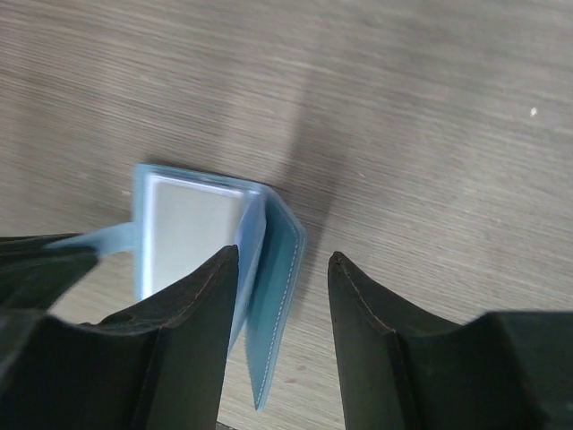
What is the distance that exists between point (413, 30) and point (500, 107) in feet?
0.196

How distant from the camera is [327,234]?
219 mm

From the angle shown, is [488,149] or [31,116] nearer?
[488,149]

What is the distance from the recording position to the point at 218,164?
221 millimetres

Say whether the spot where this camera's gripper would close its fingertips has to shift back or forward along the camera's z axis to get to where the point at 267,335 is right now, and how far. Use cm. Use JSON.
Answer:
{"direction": "forward", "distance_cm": 2.1}

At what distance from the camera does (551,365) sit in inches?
1.25

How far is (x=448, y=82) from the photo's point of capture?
0.591 ft

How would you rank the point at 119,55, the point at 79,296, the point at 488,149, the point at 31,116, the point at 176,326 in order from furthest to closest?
1. the point at 79,296
2. the point at 31,116
3. the point at 119,55
4. the point at 488,149
5. the point at 176,326

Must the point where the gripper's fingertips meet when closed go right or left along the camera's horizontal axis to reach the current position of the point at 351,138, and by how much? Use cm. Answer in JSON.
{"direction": "right", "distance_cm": 3.9}

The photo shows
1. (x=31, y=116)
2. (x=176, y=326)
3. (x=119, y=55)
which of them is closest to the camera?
(x=176, y=326)

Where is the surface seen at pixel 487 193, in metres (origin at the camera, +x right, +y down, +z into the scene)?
(0.110, -0.011, 0.192)

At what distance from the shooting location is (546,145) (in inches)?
7.04

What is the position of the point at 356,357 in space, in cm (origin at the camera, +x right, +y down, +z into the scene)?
(1.7, 3.6, 8.8)

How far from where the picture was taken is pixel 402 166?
19.7 cm

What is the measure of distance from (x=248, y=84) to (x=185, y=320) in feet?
0.524

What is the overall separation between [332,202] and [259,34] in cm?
10.3

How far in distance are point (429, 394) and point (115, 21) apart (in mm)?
245

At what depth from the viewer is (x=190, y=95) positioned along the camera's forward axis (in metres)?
0.211

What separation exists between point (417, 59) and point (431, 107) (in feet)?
0.083

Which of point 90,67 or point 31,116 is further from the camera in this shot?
point 31,116

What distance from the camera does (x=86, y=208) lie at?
0.253 meters

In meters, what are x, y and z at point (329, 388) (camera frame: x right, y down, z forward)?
(0.030, 0.127, 0.255)

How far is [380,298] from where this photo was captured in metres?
0.091

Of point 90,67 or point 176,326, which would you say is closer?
point 176,326

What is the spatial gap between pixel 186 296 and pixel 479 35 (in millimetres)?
182

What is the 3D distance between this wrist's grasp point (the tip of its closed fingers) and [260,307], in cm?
4.5

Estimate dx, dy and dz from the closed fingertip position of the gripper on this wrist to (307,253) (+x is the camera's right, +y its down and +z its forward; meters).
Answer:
(0.015, 0.007, 0.077)
